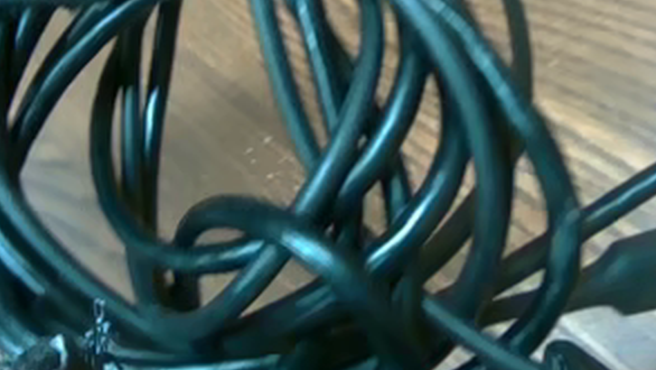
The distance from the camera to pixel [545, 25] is 12.1 in.
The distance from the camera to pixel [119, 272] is 14.6 in.
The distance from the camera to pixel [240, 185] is 14.0 in.
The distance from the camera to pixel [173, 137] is 15.3 in.
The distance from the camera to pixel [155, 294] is 5.3 in.
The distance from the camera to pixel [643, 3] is 11.4 in.
